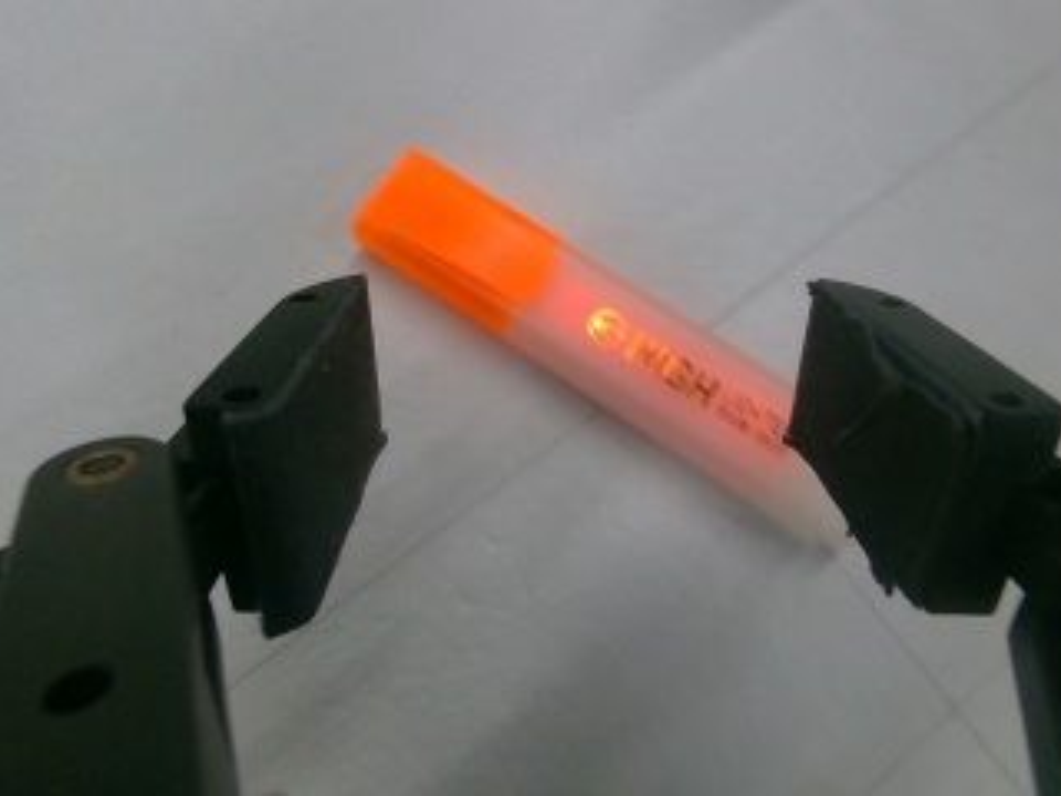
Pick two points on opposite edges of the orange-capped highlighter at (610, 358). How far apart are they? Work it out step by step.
Physical size ≈ 2.3 cm
Edge pixels: (586, 396), (650, 299)
Size in pixels = √((650 - 586)² + (396 - 299)²) = 116 px
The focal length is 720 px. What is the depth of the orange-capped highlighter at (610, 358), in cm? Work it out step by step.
Distance = focal length · physical size / size in pixels = 720 · 2.3 / 116 = 14.3 cm
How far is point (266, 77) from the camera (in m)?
0.164
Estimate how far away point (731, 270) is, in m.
0.162
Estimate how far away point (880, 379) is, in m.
0.089
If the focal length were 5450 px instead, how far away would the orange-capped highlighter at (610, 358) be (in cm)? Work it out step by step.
Distance = focal length · physical size / size in pixels = 5450 · 2.3 / 116 = 108.1 cm
